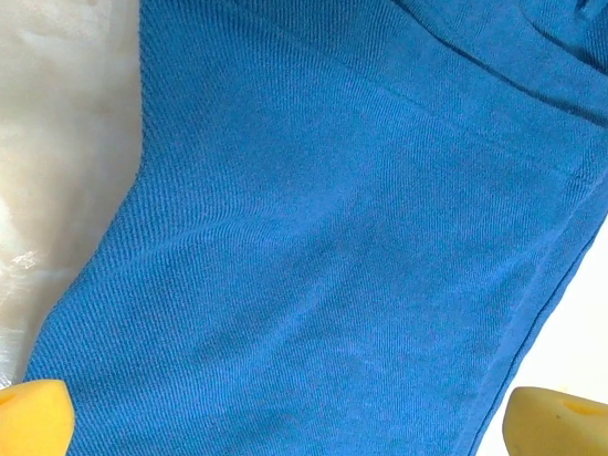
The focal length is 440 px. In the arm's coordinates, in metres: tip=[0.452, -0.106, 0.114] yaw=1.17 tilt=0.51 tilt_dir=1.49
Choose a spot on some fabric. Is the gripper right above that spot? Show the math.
Fabric: pixel (365, 208)
Spot straight below the gripper: (190, 283)
Gap right in the image: about 0.080 m
Gap up in the image: about 0.020 m
Image right, in the arm's axes = (cos(yaw), sin(yaw)) = (cos(1.17), sin(1.17)) = (0.390, 0.921)
Image up, in the arm's axes = (-sin(yaw), cos(yaw)) = (-0.921, 0.390)
Move = gap right * image right + gap up * image up = 0.080 * (0.390, 0.921) + 0.020 * (-0.921, 0.390) = (0.013, 0.081) m
Target = tip + move = (0.452, -0.106) + (0.013, 0.081) = (0.465, -0.025) m
Length of the move = sqrt(0.013^2 + 0.081^2) = 0.082 m
Lined up (within 0.02 m)? 0.082 >= 0.02, so no
